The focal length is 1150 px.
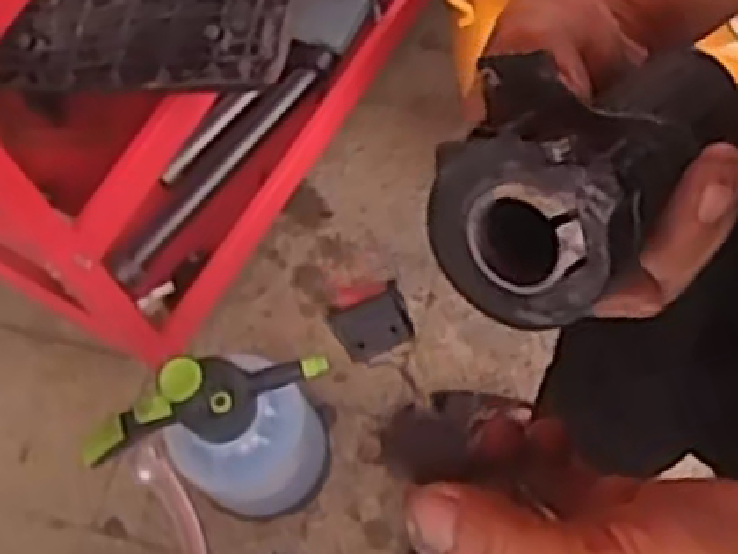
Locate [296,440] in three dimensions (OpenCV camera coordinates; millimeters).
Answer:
(-72, 165, 1175)

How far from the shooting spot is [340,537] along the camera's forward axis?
127.0cm

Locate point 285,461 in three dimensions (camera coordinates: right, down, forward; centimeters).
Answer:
(-8.3, 18.8, 118.2)

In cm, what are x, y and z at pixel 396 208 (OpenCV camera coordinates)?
(3.5, -8.5, 142.0)

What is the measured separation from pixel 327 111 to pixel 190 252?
226 mm

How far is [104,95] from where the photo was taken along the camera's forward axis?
0.999 metres

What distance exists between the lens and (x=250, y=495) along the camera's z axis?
1189 mm

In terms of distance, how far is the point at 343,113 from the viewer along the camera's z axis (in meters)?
1.351

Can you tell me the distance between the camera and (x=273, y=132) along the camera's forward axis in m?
1.330

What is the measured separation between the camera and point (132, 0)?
1.026m

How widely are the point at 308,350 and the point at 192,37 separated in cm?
45.9

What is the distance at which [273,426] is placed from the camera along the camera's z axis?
1.132m

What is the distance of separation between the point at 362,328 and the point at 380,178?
1118 millimetres

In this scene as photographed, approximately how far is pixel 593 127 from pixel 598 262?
0.103ft

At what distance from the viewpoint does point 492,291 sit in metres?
0.274

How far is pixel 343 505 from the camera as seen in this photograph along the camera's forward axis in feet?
4.200

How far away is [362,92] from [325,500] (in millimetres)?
478

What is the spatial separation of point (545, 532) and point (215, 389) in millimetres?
735
